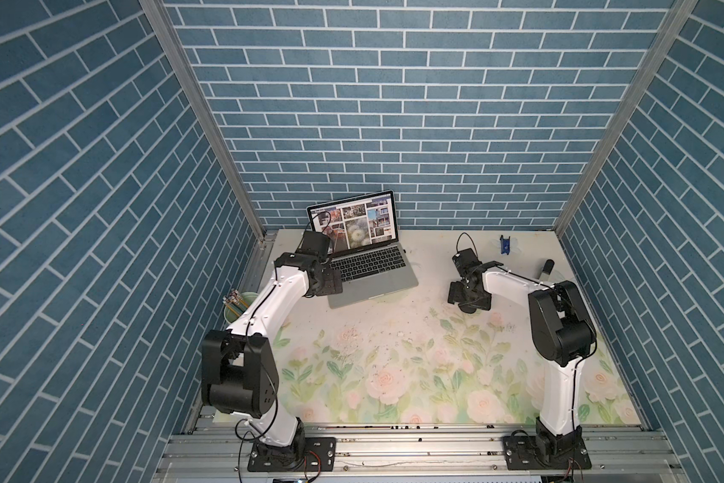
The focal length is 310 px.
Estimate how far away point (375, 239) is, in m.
1.152
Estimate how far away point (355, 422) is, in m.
0.801
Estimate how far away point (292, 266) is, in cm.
61.2
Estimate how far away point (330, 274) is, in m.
0.818
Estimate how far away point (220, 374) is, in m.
0.455
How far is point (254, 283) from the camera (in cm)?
110.3
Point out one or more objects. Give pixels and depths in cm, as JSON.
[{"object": "blue binder clip", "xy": [505, 243], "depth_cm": 117.4}]
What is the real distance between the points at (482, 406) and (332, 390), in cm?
40.4
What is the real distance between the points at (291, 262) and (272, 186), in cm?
59.4
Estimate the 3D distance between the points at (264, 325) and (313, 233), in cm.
28.3
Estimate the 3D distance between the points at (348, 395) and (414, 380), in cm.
18.4
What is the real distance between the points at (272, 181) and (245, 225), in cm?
21.8
